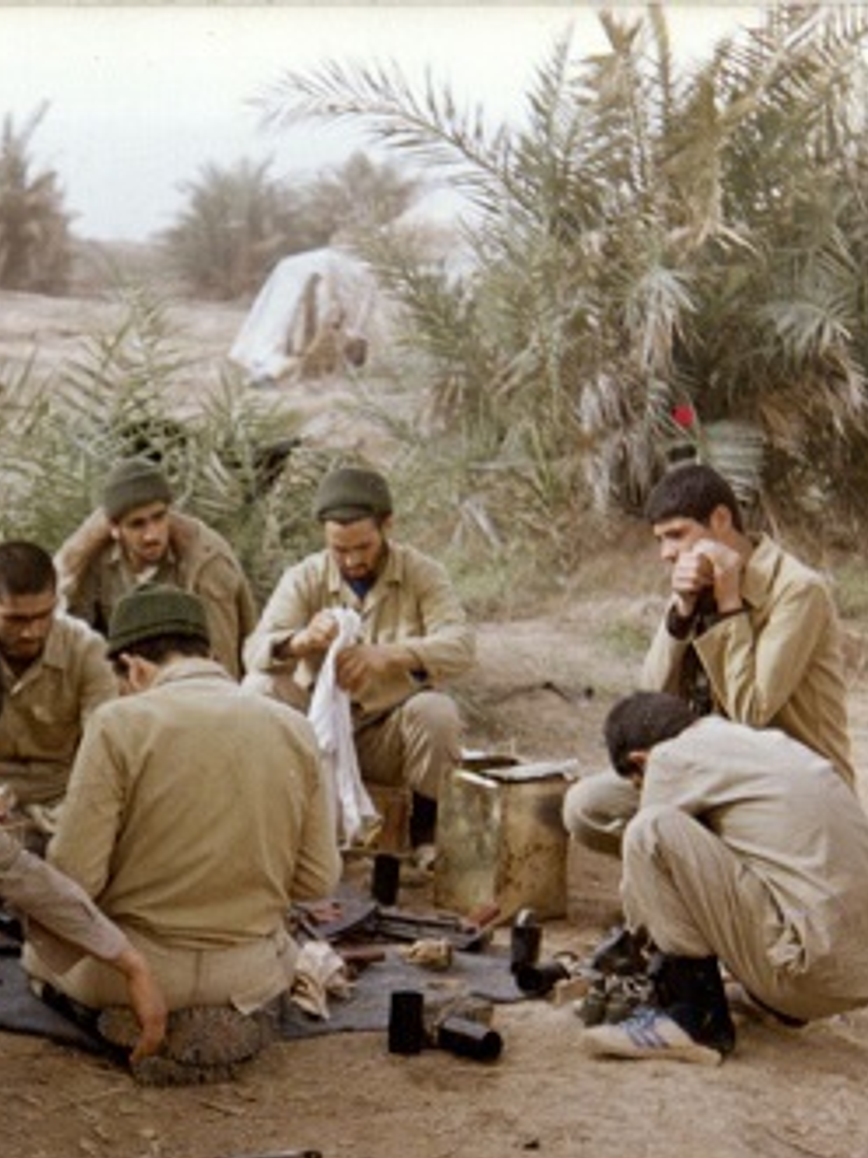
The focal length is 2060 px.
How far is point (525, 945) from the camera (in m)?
6.391
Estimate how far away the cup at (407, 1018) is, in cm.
575.0
